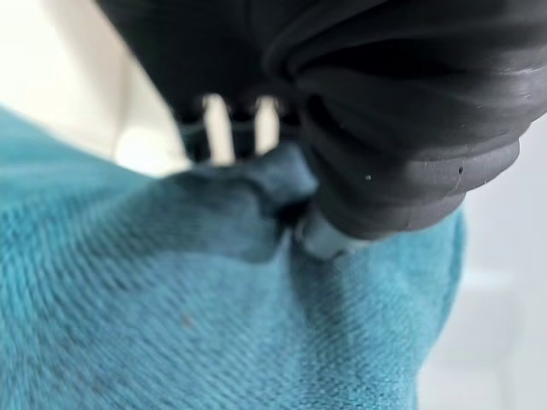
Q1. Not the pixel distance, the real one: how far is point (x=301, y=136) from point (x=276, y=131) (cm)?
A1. That's roughly 2.5 centimetres.

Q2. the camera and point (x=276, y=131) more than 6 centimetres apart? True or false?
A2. True.

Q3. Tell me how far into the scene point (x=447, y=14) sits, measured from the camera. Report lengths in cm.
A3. Around 4.2 centimetres.

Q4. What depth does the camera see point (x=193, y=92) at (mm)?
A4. About 97 millimetres.

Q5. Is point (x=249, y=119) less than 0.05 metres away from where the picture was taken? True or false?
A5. False.

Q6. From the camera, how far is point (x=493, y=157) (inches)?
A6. I'd estimate 2.6 inches.

